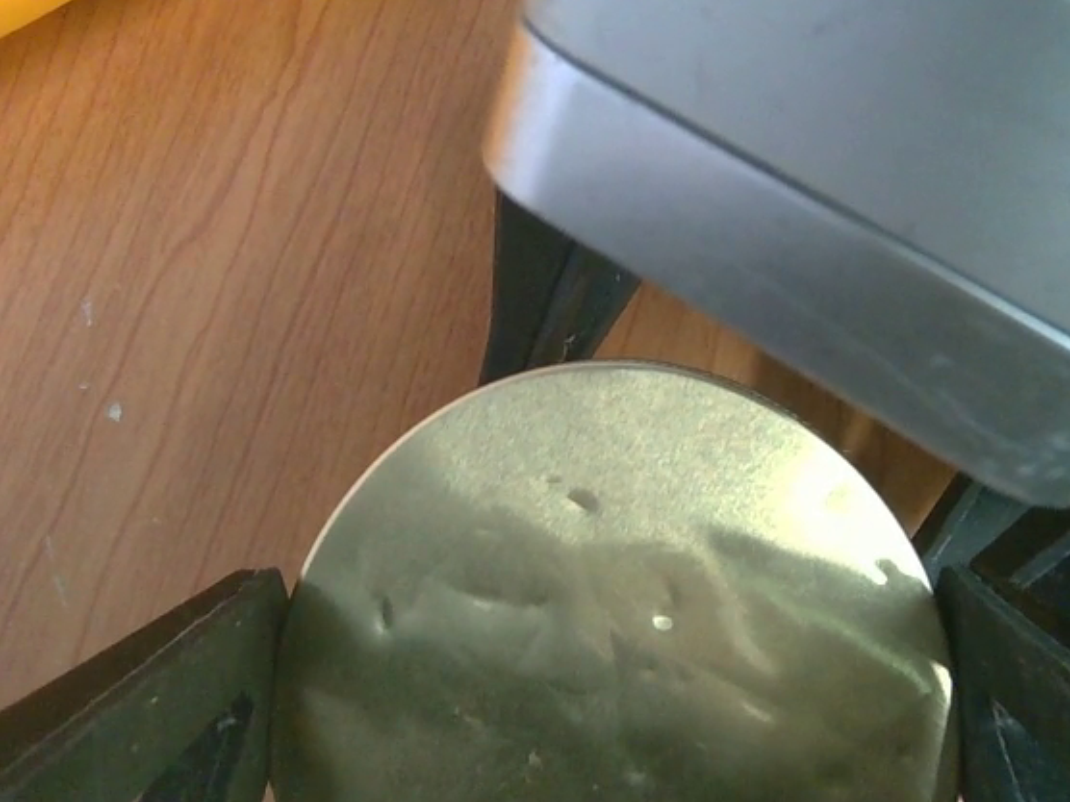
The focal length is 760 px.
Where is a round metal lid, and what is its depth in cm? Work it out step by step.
Position in the image: (609, 585)
Opposite edges: (299, 584), (926, 584)
Size in pixels = 926 − 299 = 627 px
True size ≈ 7.5 cm
Distance from the camera = focal length × true size ÷ size in pixels = 760 × 7.5 ÷ 627 = 9.1 cm
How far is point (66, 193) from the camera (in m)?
0.175
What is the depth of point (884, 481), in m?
0.156
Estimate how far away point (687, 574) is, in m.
0.089
